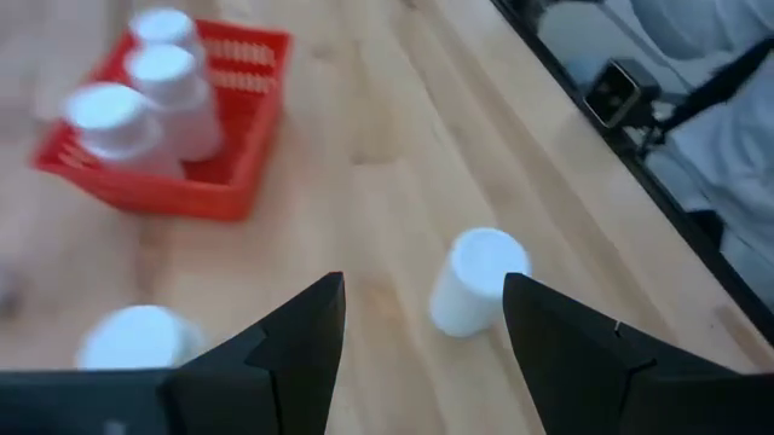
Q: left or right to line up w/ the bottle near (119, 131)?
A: That's left.
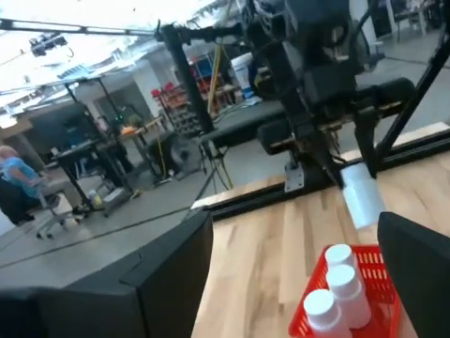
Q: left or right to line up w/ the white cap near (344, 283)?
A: That's right.
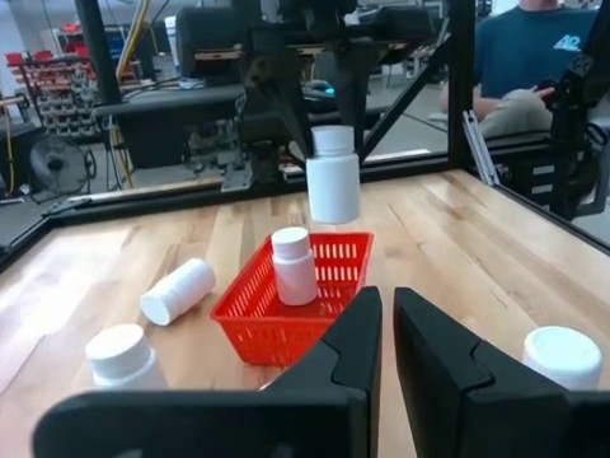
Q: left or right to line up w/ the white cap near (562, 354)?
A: That's right.
